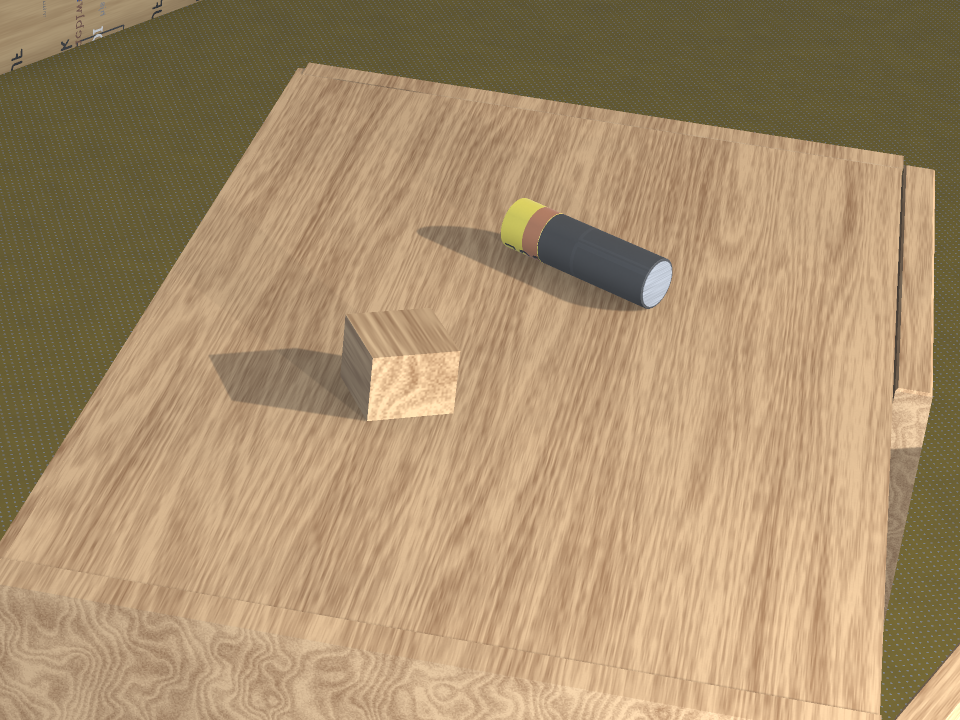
From the viewpoint of this photo, the battery near (x=587, y=253) is ninety-eight centimetres away.
The block near (x=399, y=364) lies at a distance from the battery near (x=587, y=253) of about thirteen centimetres.
The depth of the block near (x=399, y=364) is eighty-seven centimetres.
The range offset of the spot at pixel (x=138, y=162) beyond the spot at pixel (x=619, y=464) is three hundred thirty-four centimetres.
Seen from the camera, the spot at pixel (x=195, y=441) lies at a depth of eighty-six centimetres.
Along the camera's viewing axis, the spot at pixel (x=270, y=437) is eighty-six centimetres out.
